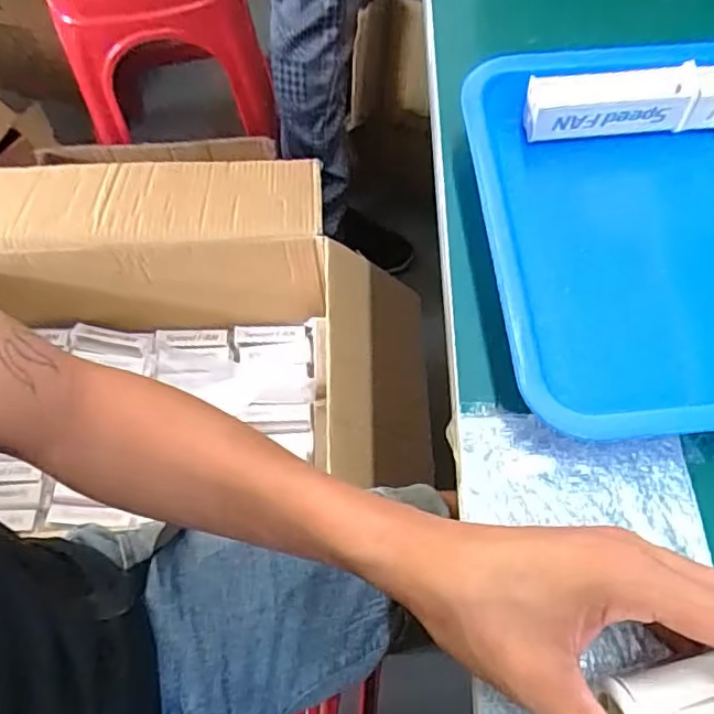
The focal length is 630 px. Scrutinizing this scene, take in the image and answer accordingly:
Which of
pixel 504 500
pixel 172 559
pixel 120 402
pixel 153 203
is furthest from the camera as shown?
pixel 153 203

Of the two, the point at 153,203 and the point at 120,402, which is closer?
the point at 120,402

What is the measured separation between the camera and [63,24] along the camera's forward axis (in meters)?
1.103

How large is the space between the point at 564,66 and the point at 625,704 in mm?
371

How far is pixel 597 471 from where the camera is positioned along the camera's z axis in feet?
1.033

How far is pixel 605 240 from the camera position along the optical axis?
0.462m

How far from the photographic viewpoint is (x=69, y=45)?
3.740 feet

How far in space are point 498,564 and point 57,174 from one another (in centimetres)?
89.6

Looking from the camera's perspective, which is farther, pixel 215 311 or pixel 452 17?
pixel 215 311

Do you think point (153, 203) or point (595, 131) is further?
point (153, 203)

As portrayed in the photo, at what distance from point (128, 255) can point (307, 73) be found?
446 millimetres

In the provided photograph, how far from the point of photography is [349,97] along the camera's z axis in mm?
1083

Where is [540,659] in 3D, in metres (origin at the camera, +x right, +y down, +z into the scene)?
(0.070, 0.114, 0.221)

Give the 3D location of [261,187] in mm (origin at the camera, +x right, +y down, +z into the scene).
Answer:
(-121, -218, 895)

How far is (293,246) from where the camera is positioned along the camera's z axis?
2.678 feet

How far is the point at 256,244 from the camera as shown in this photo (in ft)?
2.680

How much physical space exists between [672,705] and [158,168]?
34.72 inches

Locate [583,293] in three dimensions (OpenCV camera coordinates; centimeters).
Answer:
(17.5, -4.5, 48.0)

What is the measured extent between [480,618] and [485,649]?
0.038 feet

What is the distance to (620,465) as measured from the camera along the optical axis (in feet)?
1.035

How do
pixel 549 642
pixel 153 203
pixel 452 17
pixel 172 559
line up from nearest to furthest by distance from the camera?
pixel 549 642
pixel 172 559
pixel 452 17
pixel 153 203

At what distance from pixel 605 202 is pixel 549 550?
0.973 feet

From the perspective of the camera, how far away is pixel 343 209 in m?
1.310
